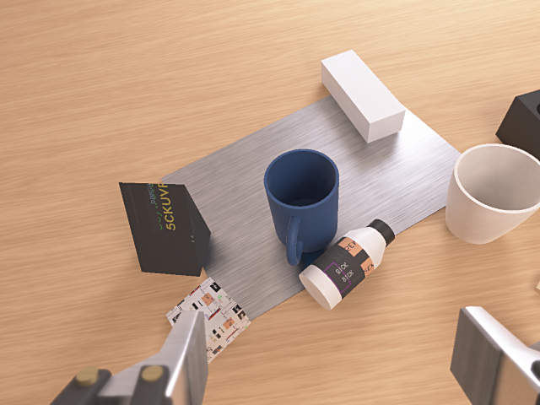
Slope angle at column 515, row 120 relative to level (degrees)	90 degrees
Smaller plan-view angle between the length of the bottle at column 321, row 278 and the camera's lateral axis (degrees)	40 degrees
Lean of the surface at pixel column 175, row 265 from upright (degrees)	30 degrees
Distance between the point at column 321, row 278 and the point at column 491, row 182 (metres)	0.221 m
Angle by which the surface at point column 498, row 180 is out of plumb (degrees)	9 degrees
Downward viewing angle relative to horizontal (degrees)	56 degrees
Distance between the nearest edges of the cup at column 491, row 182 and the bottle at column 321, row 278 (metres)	0.063 m
